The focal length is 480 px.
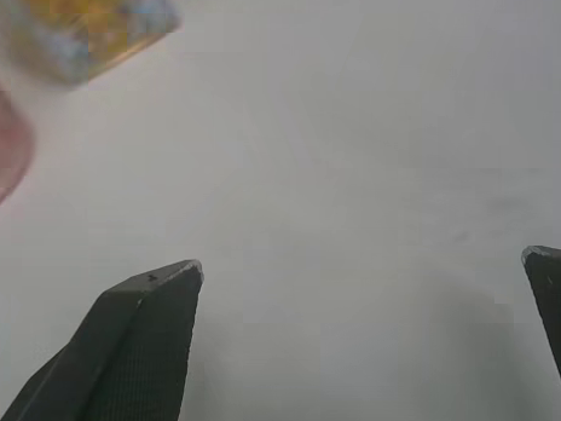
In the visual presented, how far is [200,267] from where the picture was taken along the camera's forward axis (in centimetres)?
10.2

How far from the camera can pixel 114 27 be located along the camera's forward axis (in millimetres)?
193

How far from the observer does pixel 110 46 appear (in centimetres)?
19.6

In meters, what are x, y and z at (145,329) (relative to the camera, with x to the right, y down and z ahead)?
(-0.021, 0.018, 0.075)

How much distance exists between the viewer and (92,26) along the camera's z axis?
0.622 ft

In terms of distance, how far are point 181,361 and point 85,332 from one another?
0.026 m

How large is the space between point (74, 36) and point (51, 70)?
2.3 cm

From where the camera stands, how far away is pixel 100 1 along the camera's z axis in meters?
0.187

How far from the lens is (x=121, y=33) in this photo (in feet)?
0.640

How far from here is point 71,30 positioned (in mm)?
187

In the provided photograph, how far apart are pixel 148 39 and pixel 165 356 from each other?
0.154 meters

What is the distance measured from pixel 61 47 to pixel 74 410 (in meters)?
0.165

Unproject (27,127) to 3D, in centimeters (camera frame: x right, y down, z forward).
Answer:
(-9.2, -3.0, 18.2)

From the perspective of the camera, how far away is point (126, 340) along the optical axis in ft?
0.224

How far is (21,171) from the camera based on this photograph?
0.172 m

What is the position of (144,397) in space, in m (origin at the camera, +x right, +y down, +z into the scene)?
(-0.020, 0.028, 0.072)

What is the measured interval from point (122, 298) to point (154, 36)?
15.3 cm

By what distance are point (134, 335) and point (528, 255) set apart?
75 millimetres
